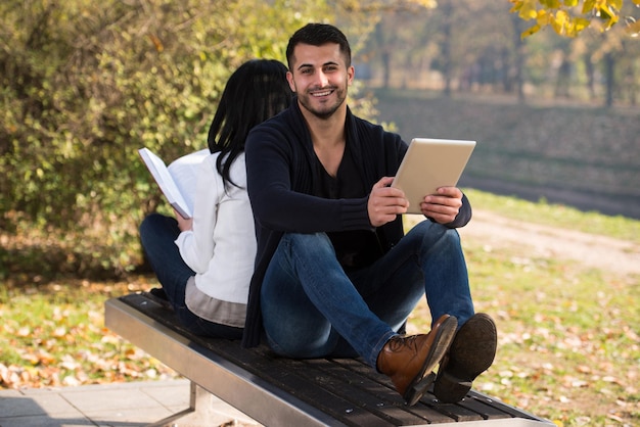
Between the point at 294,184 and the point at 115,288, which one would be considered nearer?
the point at 294,184

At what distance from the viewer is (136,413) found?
26.9 feet

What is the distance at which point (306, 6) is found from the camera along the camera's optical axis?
15109mm

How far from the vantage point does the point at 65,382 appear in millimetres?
9292

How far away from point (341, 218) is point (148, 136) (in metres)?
7.87

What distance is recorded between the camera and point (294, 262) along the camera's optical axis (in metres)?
5.40

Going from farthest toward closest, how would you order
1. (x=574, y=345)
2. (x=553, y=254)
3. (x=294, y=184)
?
(x=553, y=254), (x=574, y=345), (x=294, y=184)

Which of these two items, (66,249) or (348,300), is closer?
(348,300)

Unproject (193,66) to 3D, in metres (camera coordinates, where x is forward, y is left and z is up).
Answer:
(13.45, 0.98, 1.13)

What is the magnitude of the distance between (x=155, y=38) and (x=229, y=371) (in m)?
7.93

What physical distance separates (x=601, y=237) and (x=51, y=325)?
1655cm

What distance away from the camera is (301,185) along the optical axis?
593 centimetres

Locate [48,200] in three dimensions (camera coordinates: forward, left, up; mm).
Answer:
(13507, 2109, 99)

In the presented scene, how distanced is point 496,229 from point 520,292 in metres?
10.9

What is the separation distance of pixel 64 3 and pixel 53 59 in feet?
2.05

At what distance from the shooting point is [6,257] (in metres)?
14.8

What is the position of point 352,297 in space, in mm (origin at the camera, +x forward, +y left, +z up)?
(5135, -95, -249)

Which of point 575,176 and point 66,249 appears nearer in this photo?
point 66,249

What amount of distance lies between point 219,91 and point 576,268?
8.38m

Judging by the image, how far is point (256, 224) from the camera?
19.7 ft

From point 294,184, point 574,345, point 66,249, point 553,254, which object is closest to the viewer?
point 294,184

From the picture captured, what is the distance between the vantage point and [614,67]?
69125mm

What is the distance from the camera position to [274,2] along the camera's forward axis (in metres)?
15.2
